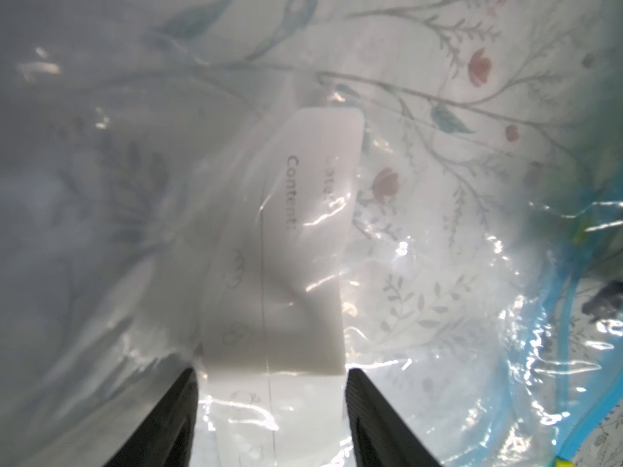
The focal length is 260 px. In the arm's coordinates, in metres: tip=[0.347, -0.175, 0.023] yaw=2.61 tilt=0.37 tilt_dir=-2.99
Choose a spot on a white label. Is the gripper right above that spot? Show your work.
White label: pixel (272, 329)
Where the gripper would land: (269, 370)
Gap right in the picture ≈ 0.001 m
Gap up in the picture ≈ 0.017 m
Picture right, in the arm's axes = (cos(yaw), sin(yaw)) = (cos(2.61), sin(2.61)) = (-0.862, 0.507)
Picture up, in the arm's axes = (-sin(yaw), cos(yaw)) = (-0.507, -0.862)
Move = gap right × picture right + gap up × picture up = 0.001 × (-0.862, 0.507) + 0.017 × (-0.507, -0.862) = (-0.009, -0.014) m
New position = tip + move = (0.347, -0.175) + (-0.009, -0.014) = (0.338, -0.189) m
Length of the move = √((-0.009)² + (-0.014)²) = 0.017 m
Lined up (within 0.02 m)? 0.017 < 0.02, so yes
